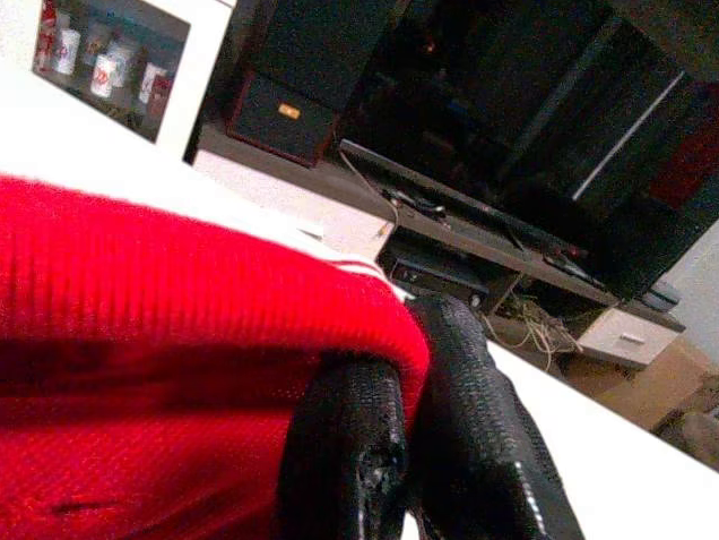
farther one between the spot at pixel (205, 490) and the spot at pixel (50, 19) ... spot at pixel (50, 19)
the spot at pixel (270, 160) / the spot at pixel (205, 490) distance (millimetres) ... 1052
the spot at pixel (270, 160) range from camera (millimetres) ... 1076
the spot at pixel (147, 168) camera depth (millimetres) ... 533
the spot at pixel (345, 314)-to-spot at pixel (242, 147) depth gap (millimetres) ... 987
